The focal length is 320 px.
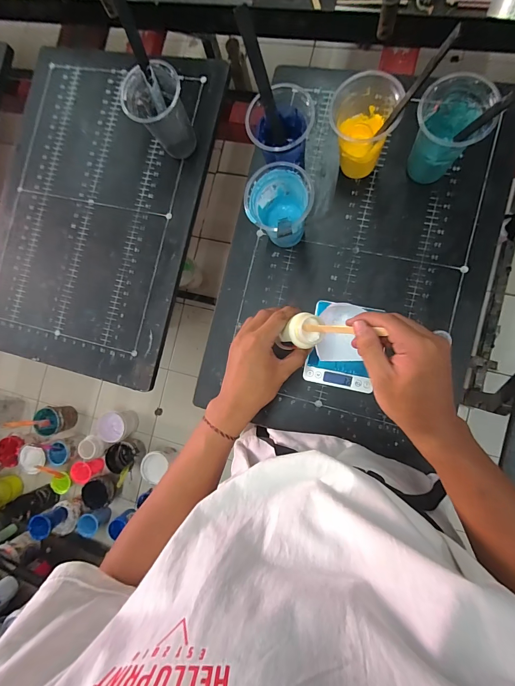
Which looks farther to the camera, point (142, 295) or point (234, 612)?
point (142, 295)

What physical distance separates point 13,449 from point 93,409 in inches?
14.90

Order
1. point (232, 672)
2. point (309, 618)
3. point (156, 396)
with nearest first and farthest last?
point (232, 672) → point (309, 618) → point (156, 396)

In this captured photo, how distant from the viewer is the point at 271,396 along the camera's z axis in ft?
1.258

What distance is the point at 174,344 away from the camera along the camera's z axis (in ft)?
4.598

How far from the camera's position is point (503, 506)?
0.931 ft

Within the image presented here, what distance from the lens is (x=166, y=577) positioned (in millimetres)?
253

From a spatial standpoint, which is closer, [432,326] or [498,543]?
[498,543]

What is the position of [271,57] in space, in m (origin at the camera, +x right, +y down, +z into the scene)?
(0.056, -1.105, 1.250)

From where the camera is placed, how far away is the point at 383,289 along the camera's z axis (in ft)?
1.637

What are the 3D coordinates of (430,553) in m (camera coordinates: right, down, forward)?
(0.148, 0.179, 0.276)

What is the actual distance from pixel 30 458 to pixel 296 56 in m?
1.968

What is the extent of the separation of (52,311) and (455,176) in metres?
0.711

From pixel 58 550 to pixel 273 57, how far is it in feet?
7.167

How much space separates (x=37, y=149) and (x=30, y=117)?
6.4 cm

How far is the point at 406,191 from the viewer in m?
0.501

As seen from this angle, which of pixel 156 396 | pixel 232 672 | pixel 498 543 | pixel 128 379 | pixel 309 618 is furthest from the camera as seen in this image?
pixel 156 396

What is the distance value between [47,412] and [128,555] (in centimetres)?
131.5

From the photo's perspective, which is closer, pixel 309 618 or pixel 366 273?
pixel 309 618

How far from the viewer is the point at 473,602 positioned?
0.641 feet

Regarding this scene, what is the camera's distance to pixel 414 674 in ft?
0.557

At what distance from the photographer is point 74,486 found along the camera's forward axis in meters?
1.350

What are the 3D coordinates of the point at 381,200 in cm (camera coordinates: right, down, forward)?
(19.5, -22.3, 50.7)
